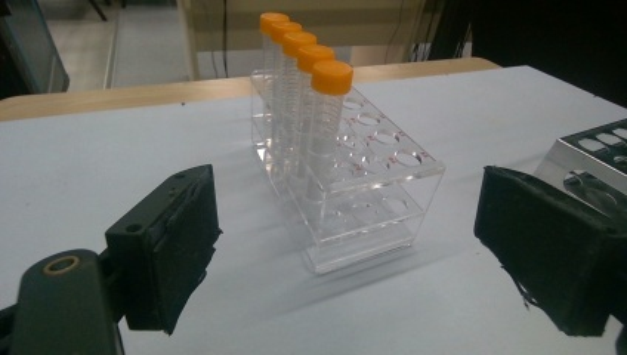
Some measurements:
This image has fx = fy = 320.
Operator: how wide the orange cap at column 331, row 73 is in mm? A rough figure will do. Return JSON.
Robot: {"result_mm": 19}
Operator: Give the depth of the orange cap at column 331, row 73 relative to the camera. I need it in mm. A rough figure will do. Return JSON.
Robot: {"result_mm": 158}
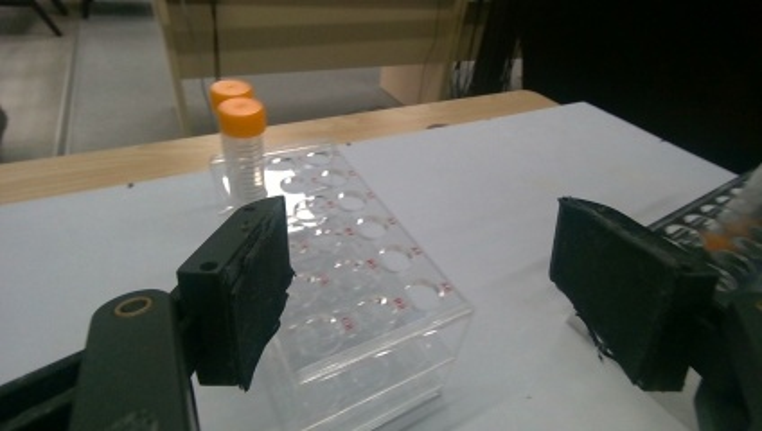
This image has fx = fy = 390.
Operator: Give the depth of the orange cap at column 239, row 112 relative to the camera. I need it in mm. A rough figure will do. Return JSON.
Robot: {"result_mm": 175}
